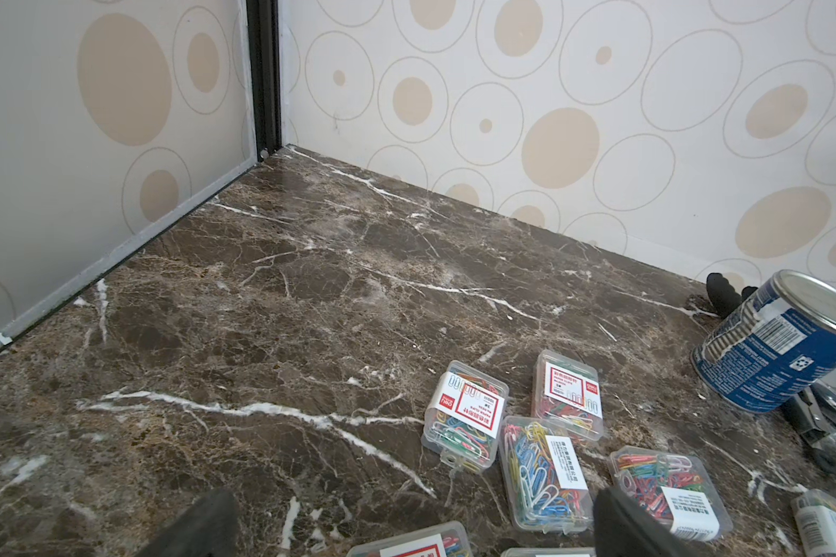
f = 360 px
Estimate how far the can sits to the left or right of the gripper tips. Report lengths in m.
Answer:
Right by 0.340 metres.
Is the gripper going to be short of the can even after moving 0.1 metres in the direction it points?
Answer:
Yes.
